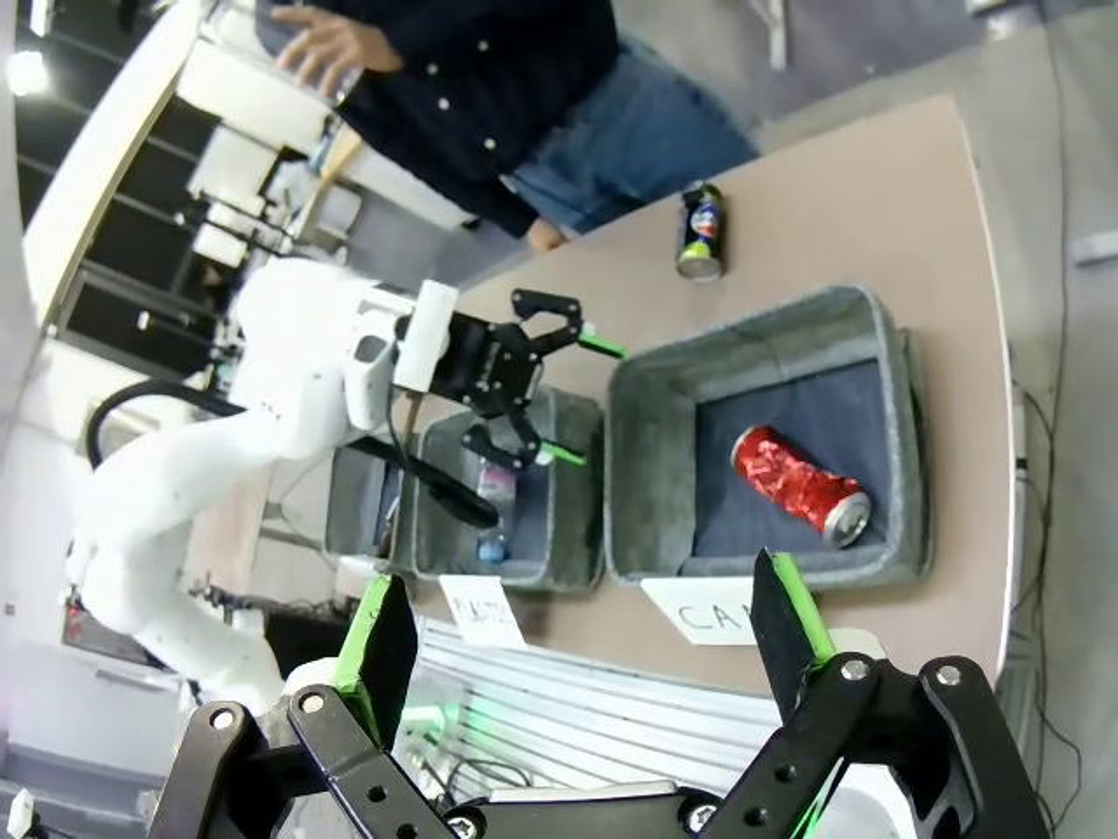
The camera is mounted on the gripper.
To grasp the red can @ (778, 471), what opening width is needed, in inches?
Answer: I'd say 1.7 in.
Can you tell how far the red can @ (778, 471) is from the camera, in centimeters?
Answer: Maybe 52.0 cm.
